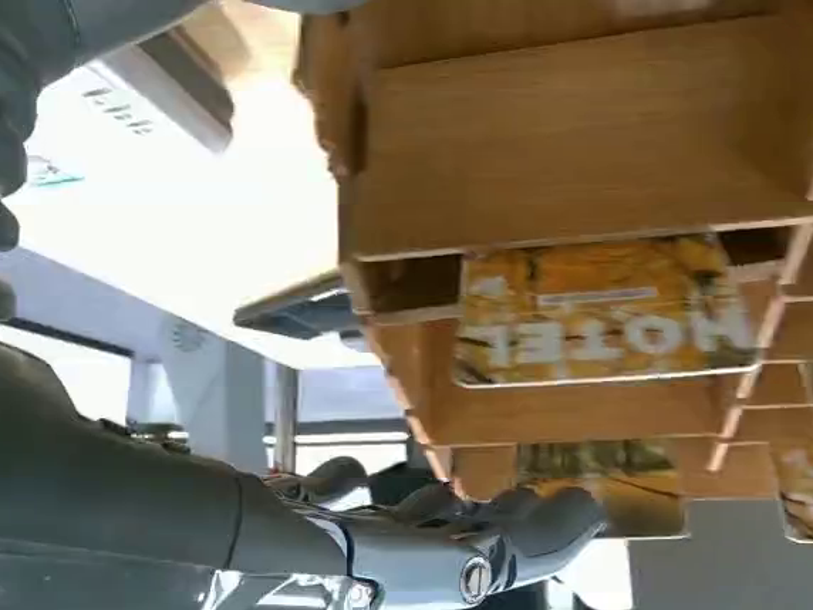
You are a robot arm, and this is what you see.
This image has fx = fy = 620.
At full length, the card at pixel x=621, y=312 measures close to 5.4 centimetres.
